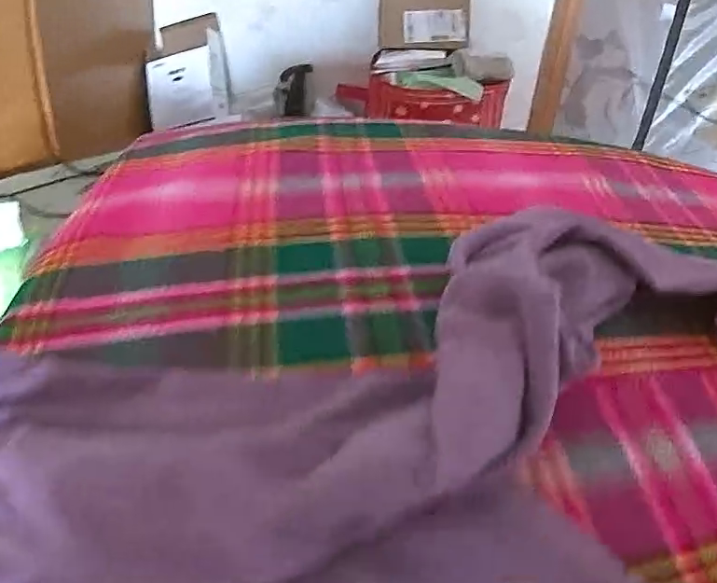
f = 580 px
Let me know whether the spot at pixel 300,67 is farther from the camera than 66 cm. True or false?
true

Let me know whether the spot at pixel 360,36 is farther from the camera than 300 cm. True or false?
false

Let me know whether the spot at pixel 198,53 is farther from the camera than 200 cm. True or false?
false

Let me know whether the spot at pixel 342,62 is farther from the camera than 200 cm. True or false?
false

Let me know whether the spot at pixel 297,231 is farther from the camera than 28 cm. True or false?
true

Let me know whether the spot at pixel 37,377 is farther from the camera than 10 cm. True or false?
true

